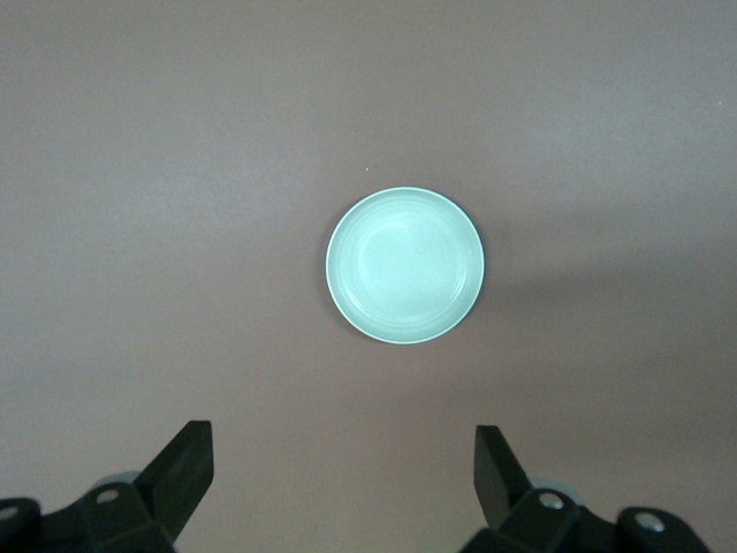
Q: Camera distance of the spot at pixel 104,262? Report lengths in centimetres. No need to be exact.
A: 54 cm.
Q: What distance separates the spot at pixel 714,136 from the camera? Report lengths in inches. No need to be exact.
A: 19 in or so.
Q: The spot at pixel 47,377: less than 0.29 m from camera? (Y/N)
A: N
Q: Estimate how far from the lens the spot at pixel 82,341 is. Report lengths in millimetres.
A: It's roughly 562 mm from the lens.
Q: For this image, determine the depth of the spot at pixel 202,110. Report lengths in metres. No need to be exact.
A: Roughly 0.51 m.
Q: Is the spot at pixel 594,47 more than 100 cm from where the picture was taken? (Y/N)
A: N
